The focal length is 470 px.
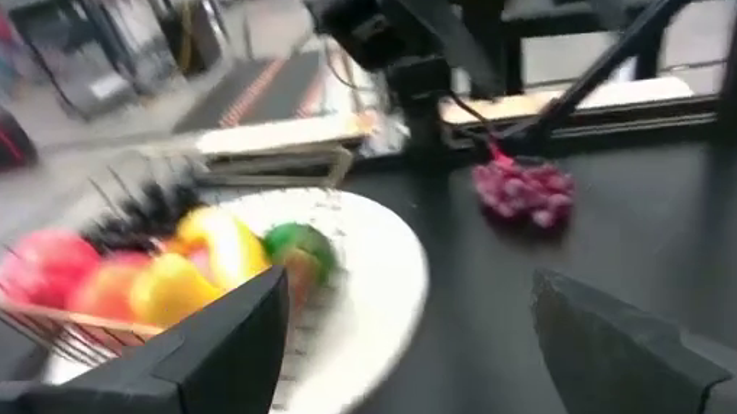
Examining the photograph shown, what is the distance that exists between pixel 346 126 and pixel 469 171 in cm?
23.6

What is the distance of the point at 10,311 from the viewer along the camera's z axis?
37.3cm

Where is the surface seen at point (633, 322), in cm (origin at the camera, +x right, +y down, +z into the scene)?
(4.3, 1.9, 7.6)

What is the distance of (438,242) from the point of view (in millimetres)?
481

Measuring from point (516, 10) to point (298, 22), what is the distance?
3990 mm

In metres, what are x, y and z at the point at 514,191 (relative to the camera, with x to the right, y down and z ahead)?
(0.144, -0.015, 0.464)

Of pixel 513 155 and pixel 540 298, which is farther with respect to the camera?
pixel 513 155

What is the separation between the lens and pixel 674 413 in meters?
0.063

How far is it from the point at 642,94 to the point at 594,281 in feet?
1.229

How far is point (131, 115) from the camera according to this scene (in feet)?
11.842

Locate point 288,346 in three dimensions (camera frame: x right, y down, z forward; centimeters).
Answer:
(-6.9, 12.1, 40.7)

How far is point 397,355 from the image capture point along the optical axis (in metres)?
0.379

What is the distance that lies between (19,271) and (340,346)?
267 millimetres

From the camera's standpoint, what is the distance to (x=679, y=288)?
0.377 meters

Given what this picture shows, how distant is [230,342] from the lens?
2.80 inches

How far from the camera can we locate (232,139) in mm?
768

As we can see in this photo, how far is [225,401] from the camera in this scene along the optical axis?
0.231ft

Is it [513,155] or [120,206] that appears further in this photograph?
[513,155]

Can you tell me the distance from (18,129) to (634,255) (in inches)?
153.92

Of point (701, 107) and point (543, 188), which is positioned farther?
point (701, 107)

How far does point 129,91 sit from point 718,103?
13.518 feet

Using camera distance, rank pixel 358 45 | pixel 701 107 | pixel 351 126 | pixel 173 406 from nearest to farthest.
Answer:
pixel 173 406, pixel 358 45, pixel 701 107, pixel 351 126

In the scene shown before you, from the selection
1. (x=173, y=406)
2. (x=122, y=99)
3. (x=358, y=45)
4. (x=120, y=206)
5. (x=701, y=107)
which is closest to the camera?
(x=173, y=406)
